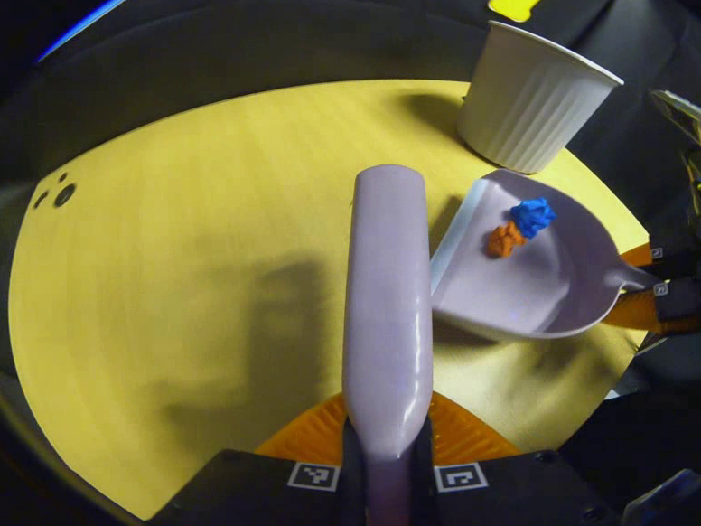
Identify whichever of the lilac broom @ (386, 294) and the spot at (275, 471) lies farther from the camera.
The lilac broom @ (386, 294) is further.

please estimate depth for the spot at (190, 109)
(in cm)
Maybe 36.8 cm.

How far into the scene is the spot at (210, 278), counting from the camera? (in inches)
Close to 9.7 in.

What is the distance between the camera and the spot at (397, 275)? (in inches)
Estimated at 4.5 in.

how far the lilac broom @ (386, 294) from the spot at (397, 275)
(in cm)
1.0 cm

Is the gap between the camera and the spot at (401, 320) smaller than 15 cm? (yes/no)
yes

